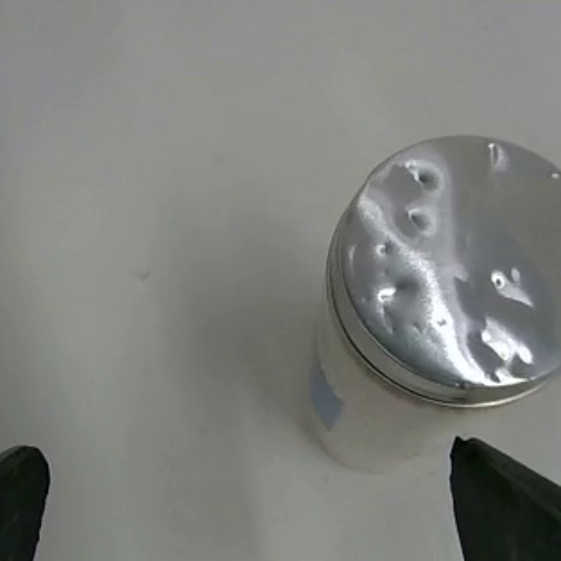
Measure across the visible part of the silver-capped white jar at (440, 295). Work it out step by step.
Physical span ≈ 5.6 cm
Edges: (372, 171), (499, 404)
Span in pixels = √((499 - 372)² + (404 - 171)²) = 265 px
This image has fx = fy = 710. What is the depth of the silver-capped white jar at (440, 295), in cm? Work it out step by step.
Depth = focal length × physical span / span in pixels = 710 × 5.6 / 265 = 15.0 cm
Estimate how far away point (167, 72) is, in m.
0.324
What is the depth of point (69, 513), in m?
0.276
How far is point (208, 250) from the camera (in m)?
0.303
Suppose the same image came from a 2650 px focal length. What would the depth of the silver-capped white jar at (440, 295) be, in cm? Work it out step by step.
Depth = focal length × physical span / span in pixels = 2650 × 5.6 / 265 = 56.0 cm
